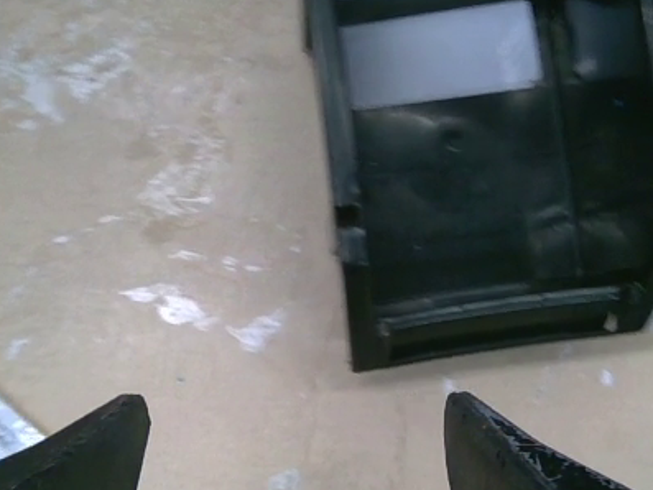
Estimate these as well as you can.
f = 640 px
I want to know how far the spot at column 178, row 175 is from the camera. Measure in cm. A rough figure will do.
~29 cm.
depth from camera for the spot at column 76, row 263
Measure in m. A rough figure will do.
~0.28 m.
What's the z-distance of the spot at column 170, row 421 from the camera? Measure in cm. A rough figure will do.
~28 cm.
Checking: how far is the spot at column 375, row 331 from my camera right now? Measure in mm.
~228 mm.
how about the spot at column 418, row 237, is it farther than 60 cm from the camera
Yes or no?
No.
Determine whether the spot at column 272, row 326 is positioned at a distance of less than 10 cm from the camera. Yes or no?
No.
